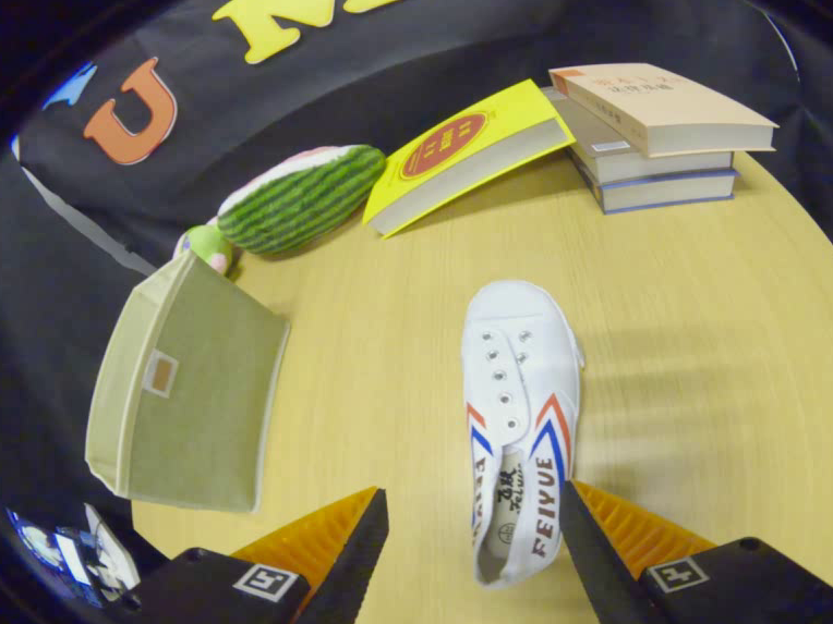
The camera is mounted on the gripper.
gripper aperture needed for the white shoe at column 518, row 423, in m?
0.068 meters

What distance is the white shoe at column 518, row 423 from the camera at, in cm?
21.0 centimeters

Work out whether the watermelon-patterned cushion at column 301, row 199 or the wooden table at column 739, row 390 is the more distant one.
The watermelon-patterned cushion

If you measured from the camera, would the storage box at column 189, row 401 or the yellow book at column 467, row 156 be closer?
The storage box

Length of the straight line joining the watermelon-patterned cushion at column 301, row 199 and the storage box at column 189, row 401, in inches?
12.8 inches

